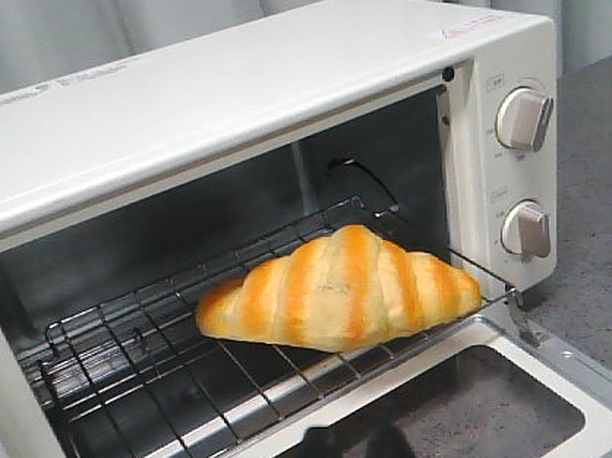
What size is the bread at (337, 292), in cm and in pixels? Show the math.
Physical span ≈ 13.9 cm
Edge pixels: (202, 333), (442, 261)
Apparent span = √((442 − 202)² + (333 − 261)²) = 251 px
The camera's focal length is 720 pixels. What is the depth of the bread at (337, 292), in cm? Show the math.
Distance from the camera = focal length × physical span / apparent span = 720 × 13.9 / 251 = 39.9 cm
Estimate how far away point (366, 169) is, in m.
0.514
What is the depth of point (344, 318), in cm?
36.8
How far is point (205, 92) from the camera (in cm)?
38.6
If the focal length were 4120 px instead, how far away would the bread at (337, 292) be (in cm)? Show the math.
Distance from the camera = focal length × physical span / apparent span = 4120 × 13.9 / 251 = 228.2 cm
